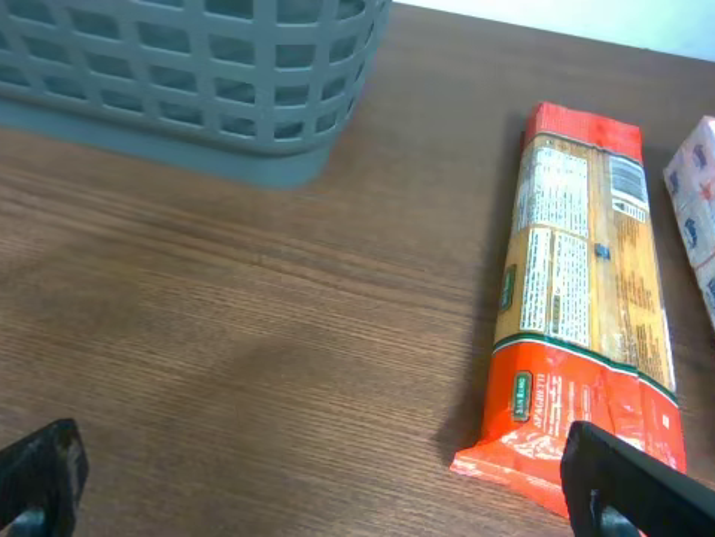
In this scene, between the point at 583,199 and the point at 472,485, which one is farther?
the point at 583,199

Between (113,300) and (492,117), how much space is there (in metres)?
0.33

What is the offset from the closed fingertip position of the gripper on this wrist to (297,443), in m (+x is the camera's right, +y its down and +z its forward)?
(-0.020, 0.043, 0.119)

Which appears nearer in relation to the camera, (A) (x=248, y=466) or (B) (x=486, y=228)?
(A) (x=248, y=466)

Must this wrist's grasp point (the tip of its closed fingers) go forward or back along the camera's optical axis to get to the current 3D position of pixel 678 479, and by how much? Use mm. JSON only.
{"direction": "back", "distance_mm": 22}

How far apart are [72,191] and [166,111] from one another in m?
0.09

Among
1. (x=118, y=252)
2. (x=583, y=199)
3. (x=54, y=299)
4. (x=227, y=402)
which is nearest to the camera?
(x=227, y=402)

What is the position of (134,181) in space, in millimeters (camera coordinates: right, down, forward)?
(-145, -57, 305)

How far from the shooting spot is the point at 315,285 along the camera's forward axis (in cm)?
27.2

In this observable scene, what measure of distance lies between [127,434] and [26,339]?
0.246 feet

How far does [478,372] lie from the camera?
0.825 ft

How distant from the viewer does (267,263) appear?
0.908 ft

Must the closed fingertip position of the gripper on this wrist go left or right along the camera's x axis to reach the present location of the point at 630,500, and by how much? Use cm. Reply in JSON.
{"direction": "right", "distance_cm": 4.9}

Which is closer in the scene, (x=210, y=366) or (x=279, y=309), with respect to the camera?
(x=210, y=366)

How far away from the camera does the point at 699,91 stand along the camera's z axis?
1.623 ft

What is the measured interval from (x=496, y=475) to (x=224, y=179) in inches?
9.26

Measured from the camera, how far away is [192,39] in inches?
8.83

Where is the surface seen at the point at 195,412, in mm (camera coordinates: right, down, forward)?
(-74, 65, 215)

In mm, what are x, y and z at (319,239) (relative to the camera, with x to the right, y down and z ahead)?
(-24, -18, 295)

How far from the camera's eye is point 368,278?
281 millimetres

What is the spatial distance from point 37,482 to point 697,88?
0.61 meters

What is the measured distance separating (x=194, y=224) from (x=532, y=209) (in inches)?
8.00

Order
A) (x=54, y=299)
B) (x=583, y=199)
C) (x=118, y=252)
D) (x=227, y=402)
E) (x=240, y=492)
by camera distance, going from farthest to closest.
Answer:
1. (x=583, y=199)
2. (x=118, y=252)
3. (x=54, y=299)
4. (x=227, y=402)
5. (x=240, y=492)

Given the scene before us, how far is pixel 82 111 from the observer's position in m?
0.28

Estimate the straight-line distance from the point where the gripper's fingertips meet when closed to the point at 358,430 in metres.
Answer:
0.13

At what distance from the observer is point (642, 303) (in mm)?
262

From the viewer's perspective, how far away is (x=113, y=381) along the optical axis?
8.60 inches
